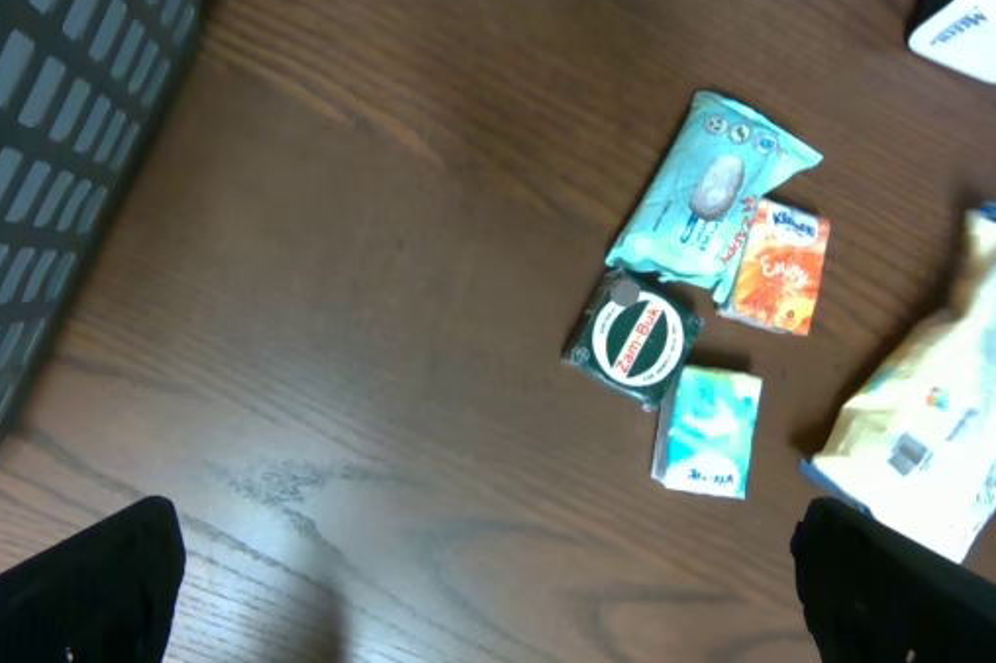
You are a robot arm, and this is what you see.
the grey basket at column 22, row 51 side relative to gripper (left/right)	left
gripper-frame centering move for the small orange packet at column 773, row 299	right by 17.4 cm, then down by 8.9 cm
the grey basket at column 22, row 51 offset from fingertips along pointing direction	15.3 cm
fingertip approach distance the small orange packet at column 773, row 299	27.4 cm
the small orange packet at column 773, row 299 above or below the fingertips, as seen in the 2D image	above
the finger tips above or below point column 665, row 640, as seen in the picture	above
